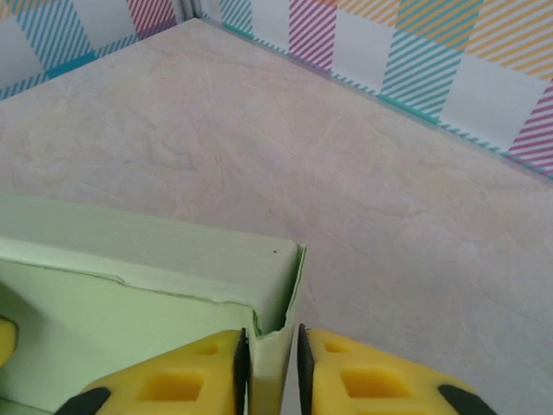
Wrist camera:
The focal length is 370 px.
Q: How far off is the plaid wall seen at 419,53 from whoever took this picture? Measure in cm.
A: Somewhere near 43.2 centimeters.
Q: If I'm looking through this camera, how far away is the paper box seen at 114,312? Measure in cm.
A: That's 12.1 centimeters.
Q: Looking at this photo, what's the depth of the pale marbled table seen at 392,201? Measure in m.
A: Estimated at 0.369 meters.
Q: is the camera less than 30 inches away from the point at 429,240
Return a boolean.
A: true
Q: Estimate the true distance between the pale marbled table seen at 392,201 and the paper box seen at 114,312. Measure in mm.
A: ~305 millimeters
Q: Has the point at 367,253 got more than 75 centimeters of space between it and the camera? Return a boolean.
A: false
